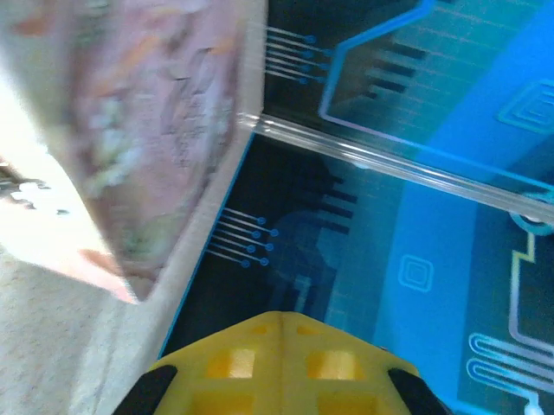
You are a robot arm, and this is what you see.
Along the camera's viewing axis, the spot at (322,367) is 2.8 inches out.
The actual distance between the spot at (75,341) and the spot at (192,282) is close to 17.3 inches.
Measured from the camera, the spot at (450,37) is 22.0 inches away.
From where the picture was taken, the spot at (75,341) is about 12.5 inches away.
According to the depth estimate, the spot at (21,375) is 10.1 inches from the camera.
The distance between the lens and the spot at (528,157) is 29.2 inches.
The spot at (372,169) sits 35.1 inches from the camera.
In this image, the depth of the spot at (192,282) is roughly 29.7 inches.
